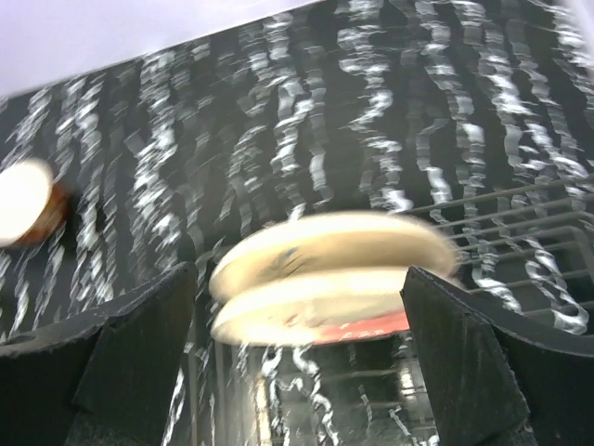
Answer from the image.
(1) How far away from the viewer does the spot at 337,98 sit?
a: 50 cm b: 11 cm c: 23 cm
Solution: a
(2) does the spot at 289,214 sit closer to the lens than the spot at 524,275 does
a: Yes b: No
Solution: b
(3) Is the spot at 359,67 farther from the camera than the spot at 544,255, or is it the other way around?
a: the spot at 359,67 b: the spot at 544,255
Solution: a
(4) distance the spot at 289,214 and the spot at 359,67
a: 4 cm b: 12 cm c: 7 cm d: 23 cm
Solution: d
